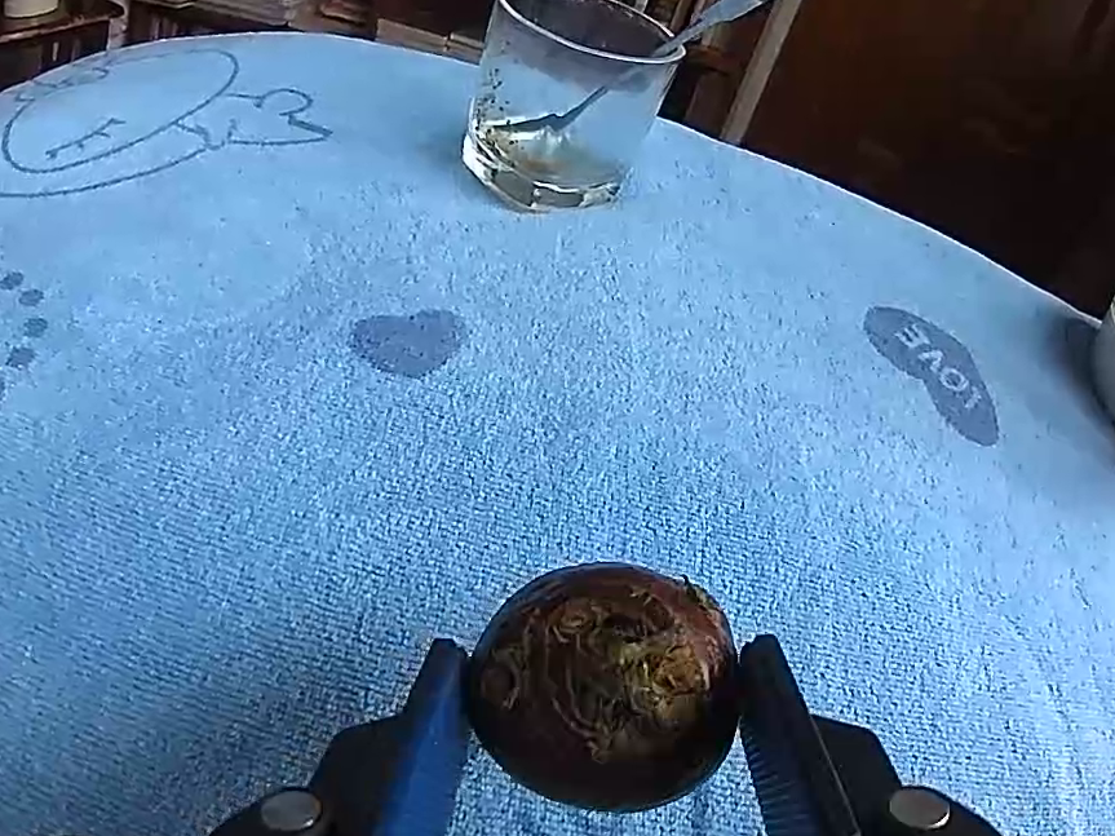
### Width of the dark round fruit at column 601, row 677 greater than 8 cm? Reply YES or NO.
NO

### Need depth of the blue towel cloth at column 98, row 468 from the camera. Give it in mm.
about 153 mm

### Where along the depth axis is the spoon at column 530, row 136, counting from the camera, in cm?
about 29.0 cm

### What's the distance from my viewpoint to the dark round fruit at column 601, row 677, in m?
about 0.110 m

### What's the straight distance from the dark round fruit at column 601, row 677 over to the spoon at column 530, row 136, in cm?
about 23.9 cm

